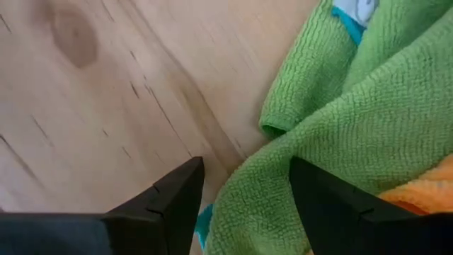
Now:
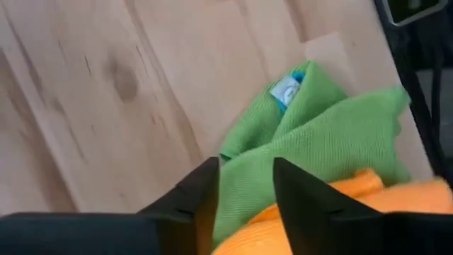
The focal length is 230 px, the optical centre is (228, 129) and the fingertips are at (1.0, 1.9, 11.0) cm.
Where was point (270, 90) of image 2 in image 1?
[327, 4]
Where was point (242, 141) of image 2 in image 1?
[297, 97]
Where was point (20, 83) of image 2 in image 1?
out of view
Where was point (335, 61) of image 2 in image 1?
out of view
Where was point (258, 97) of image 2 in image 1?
[310, 19]
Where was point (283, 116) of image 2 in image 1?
[360, 43]
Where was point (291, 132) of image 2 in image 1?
[388, 63]
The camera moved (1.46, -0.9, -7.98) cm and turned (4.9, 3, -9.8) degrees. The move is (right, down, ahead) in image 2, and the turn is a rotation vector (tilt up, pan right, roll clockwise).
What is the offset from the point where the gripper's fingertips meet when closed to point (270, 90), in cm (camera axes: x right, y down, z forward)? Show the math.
In image 1: (327, 4)
Lens distortion: small
Without the rotation = (327, 4) rotated by (-4.9, -3, 9.8) degrees = (327, 47)
Shift in x = 327 − 270 = 57 px
Pixels from centre = 327 − 228 = 99 px
Depth = (focal length × move right − pixels from centre × move ahead) / shift = (230 × 1.46 − 99 × (-7.98)) / 57 = (335.8 − (-790.02)) / 57 = 1125.82 / 57 = 19.8 cm
Right of the camera = (x − centre x) × depth / focal length = (270 − 228) × 19.8 / 230 = 3.6 cm
Down from the camera = (y − centre y) × depth / focal length = (90 − 129) × 19.8 / 230 = -3.4 cm
Offset = (right, down, depth) − fingertips = (3.6, -3.4, 19.8) − (1.0, 1.9, 11.0) = (2.6, -5.3, 8.8) cm
Would closing now pinch that exact spot? no
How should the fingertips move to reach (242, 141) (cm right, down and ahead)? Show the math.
In image 1: (297, 97)
Lens distortion: small
Without the rotation = (297, 97) rotated by (-4.9, -3, 9.8) degrees = (286, 128)
Shift in x = 286 − 242 = 44 px
Pixels from centre = 286 − 228 = 58 px
Depth = (focal length × move right − pixels from centre × move ahead) / shift = (230 × 1.46 − 58 × (-7.98)) / 44 = (335.8 − (-462.84)) / 44 = 798.64 / 44 = 18.2 cm
Right of the camera = (x − centre x) × depth / focal length = (242 − 228) × 18.2 / 230 = 1.1 cm
Down from the camera = (y − centre y) × depth / focal length = (141 − 129) × 18.2 / 230 = 0.9 cm
Offset = (right, down, depth) − fingertips = (1.1, 0.9, 18.2) − (1.0, 1.9, 11.0) = (0.1, -1.0, 7.2) cm
Would closing now pinch that exact spot? no
